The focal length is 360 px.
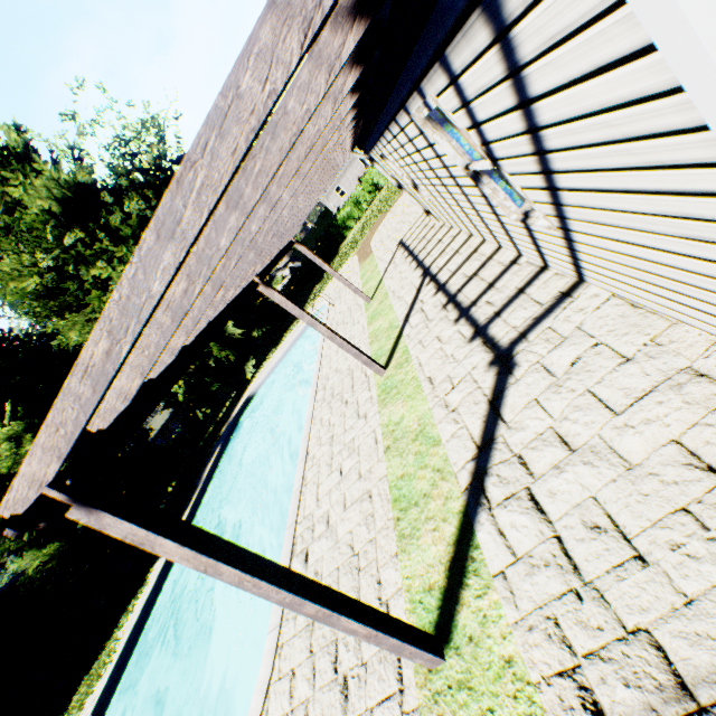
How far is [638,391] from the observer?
9.22ft

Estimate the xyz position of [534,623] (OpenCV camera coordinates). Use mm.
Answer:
(1211, 1826, 2461)

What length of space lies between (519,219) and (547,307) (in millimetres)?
1110

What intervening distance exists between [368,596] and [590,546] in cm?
244

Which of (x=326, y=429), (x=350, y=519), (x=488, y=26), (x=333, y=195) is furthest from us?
(x=333, y=195)

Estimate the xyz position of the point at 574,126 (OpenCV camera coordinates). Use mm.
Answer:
(1051, -1122, 1738)

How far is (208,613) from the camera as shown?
13.7m

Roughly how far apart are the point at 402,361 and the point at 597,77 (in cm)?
554

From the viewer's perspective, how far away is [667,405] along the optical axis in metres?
2.58

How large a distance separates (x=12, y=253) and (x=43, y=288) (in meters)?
2.58

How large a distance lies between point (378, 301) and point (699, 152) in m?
9.44

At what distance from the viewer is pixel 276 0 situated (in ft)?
3.71

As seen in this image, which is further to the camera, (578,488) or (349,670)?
(349,670)

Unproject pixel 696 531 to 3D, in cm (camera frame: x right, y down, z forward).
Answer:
(195, 100, 206)

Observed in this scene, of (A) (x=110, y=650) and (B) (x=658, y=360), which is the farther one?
(A) (x=110, y=650)

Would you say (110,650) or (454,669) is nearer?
(454,669)

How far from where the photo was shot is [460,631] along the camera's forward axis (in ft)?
9.37

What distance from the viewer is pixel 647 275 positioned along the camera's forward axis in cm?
258

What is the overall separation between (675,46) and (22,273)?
3138 cm

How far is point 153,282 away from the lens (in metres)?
1.51

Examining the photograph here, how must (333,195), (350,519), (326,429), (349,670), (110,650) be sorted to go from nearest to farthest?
1. (349,670)
2. (350,519)
3. (326,429)
4. (110,650)
5. (333,195)

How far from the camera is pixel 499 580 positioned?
2834 mm

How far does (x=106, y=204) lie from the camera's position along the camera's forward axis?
24.6 metres
